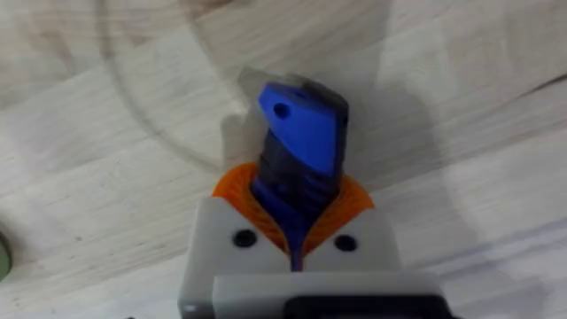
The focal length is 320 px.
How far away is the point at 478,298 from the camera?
0.272 m

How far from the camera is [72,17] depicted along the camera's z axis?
15.5 centimetres

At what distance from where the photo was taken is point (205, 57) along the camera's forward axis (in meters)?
0.167

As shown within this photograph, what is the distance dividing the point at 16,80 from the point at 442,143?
0.787 feet

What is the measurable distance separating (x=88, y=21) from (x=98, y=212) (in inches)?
4.77

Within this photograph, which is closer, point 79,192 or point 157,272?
point 79,192

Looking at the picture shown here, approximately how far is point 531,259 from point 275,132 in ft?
0.759

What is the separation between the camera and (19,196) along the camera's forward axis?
206 millimetres

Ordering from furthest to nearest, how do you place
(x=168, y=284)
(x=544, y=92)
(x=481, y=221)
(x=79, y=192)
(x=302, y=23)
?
(x=168, y=284) → (x=481, y=221) → (x=79, y=192) → (x=544, y=92) → (x=302, y=23)

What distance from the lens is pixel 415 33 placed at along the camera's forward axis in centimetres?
16.5

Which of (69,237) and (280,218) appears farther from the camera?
(69,237)

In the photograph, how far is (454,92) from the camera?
7.13 inches

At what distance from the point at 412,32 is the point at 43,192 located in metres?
0.238

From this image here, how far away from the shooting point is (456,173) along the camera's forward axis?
0.684 feet

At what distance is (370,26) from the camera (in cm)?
16.2

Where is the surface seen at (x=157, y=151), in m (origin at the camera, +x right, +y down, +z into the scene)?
(-0.078, -0.002, 0.193)

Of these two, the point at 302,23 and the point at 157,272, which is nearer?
the point at 302,23

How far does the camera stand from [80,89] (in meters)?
0.173

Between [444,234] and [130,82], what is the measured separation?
0.227 m

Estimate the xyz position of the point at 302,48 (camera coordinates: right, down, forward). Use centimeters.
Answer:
(0.8, -5.5, 16.6)

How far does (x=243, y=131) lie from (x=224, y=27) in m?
0.058

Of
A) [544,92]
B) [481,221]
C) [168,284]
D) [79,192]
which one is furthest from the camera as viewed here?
[168,284]

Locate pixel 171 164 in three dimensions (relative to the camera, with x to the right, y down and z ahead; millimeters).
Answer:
(-71, 6, 198)
